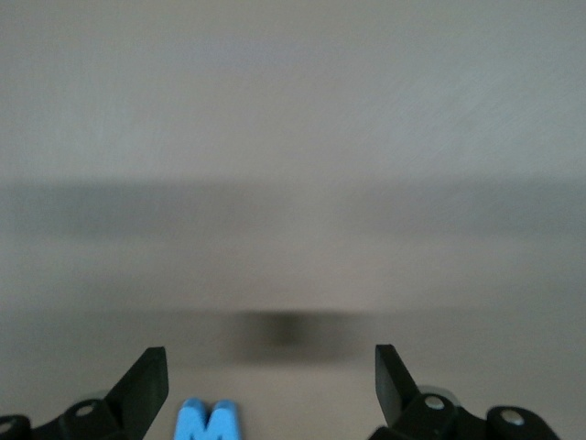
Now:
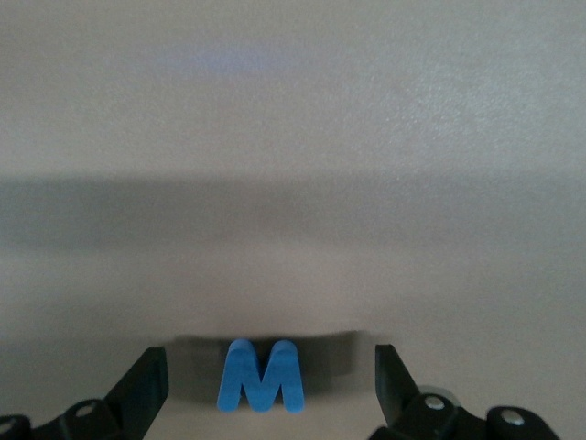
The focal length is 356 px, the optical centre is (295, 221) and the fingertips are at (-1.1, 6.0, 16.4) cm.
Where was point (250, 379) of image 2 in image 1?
[197, 430]
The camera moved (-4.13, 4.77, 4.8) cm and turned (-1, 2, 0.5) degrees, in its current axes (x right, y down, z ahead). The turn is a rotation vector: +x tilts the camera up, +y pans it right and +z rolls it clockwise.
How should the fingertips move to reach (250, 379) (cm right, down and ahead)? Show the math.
Same point in image 1: (197, 430)
Lens distortion: small
Without the rotation = (197, 430) rotated by (1, -2, -0.5) degrees = (186, 425)
Disparity in x = 186 - 250 = -64 px
Pixels from centre = 186 - 295 = -109 px
Depth = (focal length * move right - pixels from centre * move ahead) / disparity = (356 * (-4.13) - (-109) * 4.8) / (-64) = (-1470.28 - (-523.2)) / (-64) = -947.08 / (-64) = 14.8 cm
Right of the camera = (x - centre x) * depth / focal length = (250 - 295) * 14.8 / 356 = -1.9 cm
Down from the camera = (y - centre y) * depth / focal length = (379 - 221) * 14.8 / 356 = 6.6 cm
Offset = (right, down, depth) - fingertips = (-1.9, 6.6, 14.8) - (-1.1, 6.0, 16.4) = (-0.8, 0.6, -1.6) cm
Is that point where the fingertips would close? yes
